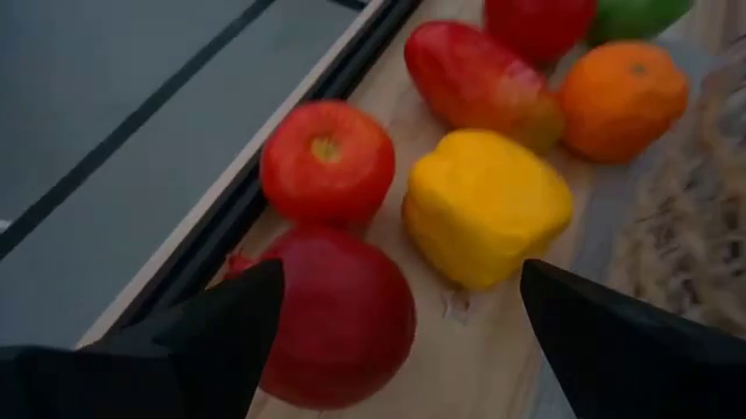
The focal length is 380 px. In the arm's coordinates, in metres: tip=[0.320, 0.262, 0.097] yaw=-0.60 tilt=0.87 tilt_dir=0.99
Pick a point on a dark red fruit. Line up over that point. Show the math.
Dark red fruit: at (338, 314)
Where the gripper would land: (400, 346)
Offset right in the picture ≈ -0.023 m
Offset up in the picture ≈ -0.005 m (measured in the arm's xy plane; from this camera angle, the point appears above the landing spot)
Picture right, in the arm's axes = (cos(yaw), sin(yaw)) = (cos(-0.60), sin(-0.60)) = (0.825, -0.565)
Picture up, in the arm's axes = (-sin(yaw), cos(yaw)) = (0.565, 0.825)
Move = offset right · picture right + offset up · picture up = -0.023 · (0.825, -0.565) + (-0.005) · (0.565, 0.825) = (-0.022, 0.009) m
New position = tip + move = (0.320, 0.262) + (-0.022, 0.009) = (0.298, 0.271) m
Length of the move = √((-0.022)² + 0.009²) = 0.024 m
Already lined up (within 0.02 m)? 0.024 ≥ 0.02, so no
